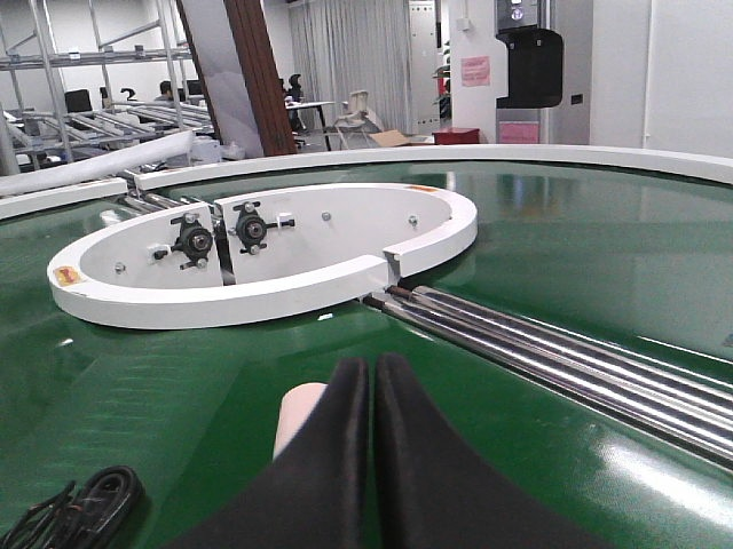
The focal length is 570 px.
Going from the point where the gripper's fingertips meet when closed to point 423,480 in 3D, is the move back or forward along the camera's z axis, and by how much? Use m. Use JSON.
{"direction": "back", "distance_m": 0.047}

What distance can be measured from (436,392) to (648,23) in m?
3.417

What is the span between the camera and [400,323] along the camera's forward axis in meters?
0.601

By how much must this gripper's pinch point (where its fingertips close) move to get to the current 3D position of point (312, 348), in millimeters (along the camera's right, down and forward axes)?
(-55, 61, 439)

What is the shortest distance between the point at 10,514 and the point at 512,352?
0.404 meters

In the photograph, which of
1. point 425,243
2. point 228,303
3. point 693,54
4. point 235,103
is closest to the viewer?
point 228,303

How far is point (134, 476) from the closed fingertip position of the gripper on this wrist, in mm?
316

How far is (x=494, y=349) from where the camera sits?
0.530 metres

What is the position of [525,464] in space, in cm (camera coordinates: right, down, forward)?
(10.3, 13.8, 37.5)

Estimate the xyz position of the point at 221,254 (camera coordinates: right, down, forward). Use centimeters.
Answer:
(-28.7, -0.3, 111.3)

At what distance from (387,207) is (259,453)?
73.9cm

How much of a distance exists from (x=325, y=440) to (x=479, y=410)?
379mm

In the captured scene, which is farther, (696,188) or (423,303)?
(696,188)

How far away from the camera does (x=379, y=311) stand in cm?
66.0

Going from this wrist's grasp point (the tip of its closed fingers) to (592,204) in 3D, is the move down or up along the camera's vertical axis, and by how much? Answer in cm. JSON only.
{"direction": "up", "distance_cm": 12.1}

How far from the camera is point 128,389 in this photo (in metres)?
0.513

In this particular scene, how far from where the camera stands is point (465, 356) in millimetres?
521

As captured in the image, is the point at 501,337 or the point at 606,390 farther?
the point at 501,337

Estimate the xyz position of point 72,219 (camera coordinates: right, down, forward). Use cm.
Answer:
(-65.1, -8.2, 125.9)

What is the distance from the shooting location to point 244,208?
3.675 feet

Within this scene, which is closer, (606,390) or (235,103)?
(606,390)

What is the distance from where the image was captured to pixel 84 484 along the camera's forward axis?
363mm

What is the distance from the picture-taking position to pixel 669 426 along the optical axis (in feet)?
1.316

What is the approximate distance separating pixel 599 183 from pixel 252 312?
82.2cm

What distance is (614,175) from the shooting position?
120.0 cm

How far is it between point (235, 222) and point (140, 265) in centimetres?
21.1

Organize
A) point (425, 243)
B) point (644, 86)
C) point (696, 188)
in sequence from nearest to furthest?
point (425, 243) < point (696, 188) < point (644, 86)
